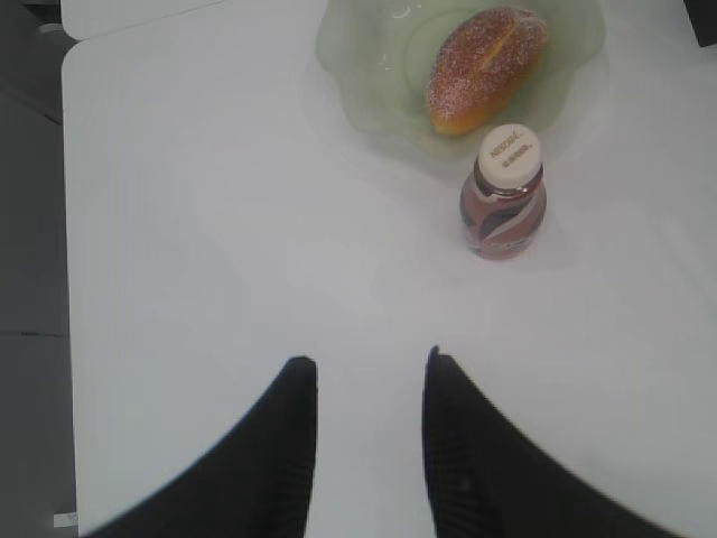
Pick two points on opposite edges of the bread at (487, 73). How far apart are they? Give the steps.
Physical size ≈ 6.6 cm
Opposite edges: (444, 42), (514, 93)
Size in the image = √((514 − 444)² + (93 − 42)²) = 87 px
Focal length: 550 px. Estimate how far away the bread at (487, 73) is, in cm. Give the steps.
Distance = focal length × physical size ÷ size in the image = 550 × 6.6 ÷ 87 = 41.7 cm
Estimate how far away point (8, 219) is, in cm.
105.0
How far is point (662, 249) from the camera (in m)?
0.414
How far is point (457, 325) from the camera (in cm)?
43.4
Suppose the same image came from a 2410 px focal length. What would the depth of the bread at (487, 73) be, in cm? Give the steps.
Distance = focal length × physical size ÷ size in the image = 2410 × 6.6 ÷ 87 = 182.8 cm
